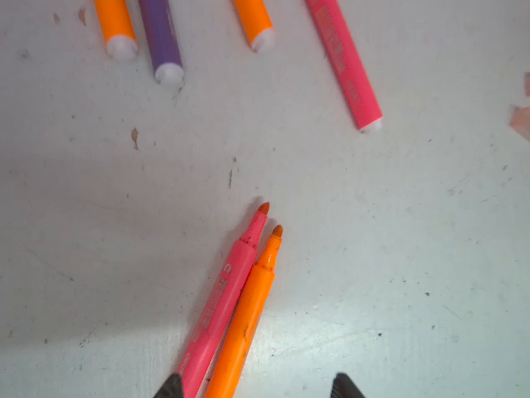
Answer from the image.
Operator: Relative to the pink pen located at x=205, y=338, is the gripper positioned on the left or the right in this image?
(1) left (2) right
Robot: (2)
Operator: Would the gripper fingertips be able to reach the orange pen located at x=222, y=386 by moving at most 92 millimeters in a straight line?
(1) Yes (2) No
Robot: (1)
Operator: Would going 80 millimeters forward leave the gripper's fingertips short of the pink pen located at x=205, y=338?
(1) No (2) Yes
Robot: (1)
